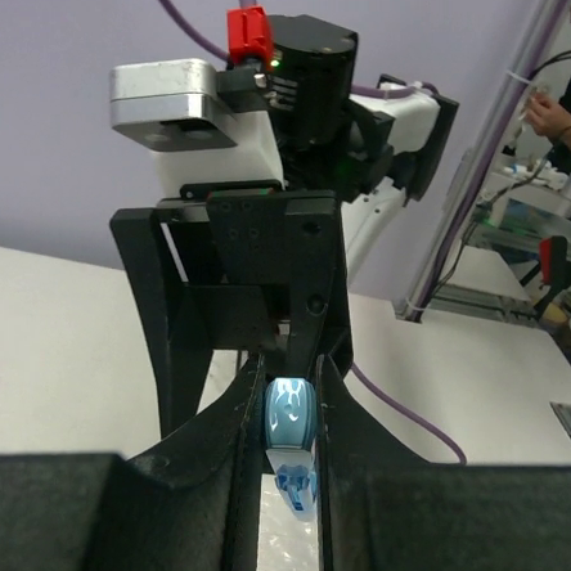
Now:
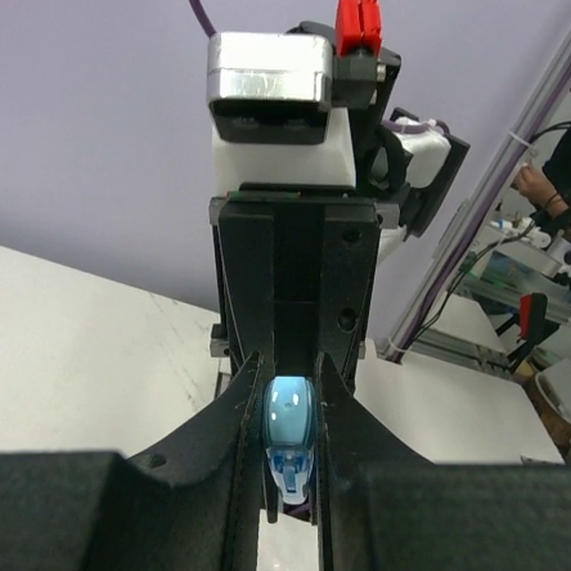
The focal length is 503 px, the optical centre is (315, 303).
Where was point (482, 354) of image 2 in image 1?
[506, 304]
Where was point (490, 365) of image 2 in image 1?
[514, 315]
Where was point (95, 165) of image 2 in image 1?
[94, 159]
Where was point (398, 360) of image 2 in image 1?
[417, 319]
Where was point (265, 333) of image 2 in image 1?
moved
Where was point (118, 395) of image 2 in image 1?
[142, 381]
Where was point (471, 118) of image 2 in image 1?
[465, 62]
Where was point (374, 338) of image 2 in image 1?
[392, 300]
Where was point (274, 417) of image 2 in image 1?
moved
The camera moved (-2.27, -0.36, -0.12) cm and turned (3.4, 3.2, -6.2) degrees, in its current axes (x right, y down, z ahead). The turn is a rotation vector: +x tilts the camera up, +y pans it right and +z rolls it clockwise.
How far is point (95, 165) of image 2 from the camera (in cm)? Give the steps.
Same point in image 1: (94, 159)
Lens distortion: small
Corrected for the turn = (94, 159) rotated by (-3.4, -3.2, 6.2) degrees = (79, 163)
Disparity in x = 79 − 95 = -16 px
Pixels from centre = 79 − 315 = -236 px
Depth = (focal length × move right − pixels from centre × move ahead) ÷ disparity = (503 × (-2.27) − (-236) × (-0.12)) ÷ (-16) = (-1141.81 − 28.32) ÷ (-16) = -1170.13 ÷ (-16) = 73.1 cm
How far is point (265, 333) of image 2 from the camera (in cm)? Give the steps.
Same point in image 1: it moved, so can't triangulate
Depth by eye ≈ 20.5 cm
